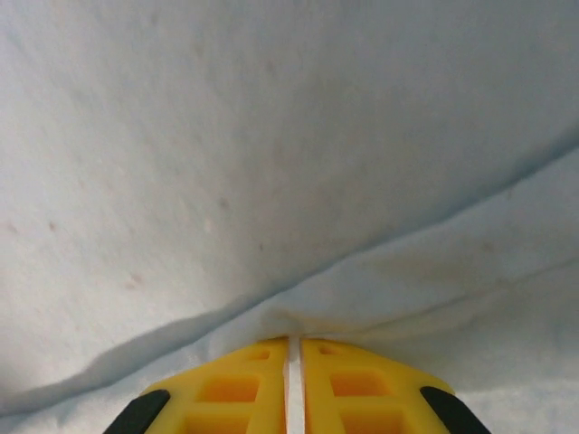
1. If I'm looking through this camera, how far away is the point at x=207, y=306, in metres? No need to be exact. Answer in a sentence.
Looking through the camera, the point at x=207, y=306 is about 0.10 metres away.
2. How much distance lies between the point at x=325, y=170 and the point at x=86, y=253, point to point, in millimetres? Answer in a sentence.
Taking depth into account, the point at x=325, y=170 and the point at x=86, y=253 are 84 millimetres apart.
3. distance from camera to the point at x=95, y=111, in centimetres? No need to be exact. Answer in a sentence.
The point at x=95, y=111 appears at a camera distance of 8 centimetres.
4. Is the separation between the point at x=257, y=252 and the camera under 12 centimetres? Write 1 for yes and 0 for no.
1
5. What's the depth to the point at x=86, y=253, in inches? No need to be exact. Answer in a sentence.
The depth of the point at x=86, y=253 is 4 inches.
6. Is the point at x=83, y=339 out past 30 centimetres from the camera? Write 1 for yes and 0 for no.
0
